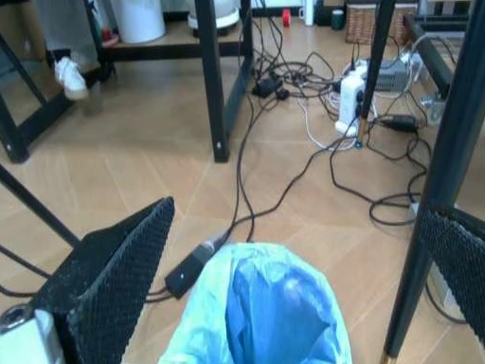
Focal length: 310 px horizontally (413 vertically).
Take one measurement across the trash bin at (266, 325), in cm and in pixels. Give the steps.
True size ≈ 22.3 cm
Edges: (179, 325), (344, 325)
Size in pixels = 344 - 179 = 165 px
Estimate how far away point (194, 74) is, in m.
1.780
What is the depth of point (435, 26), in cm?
168.4
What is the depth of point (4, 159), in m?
1.266
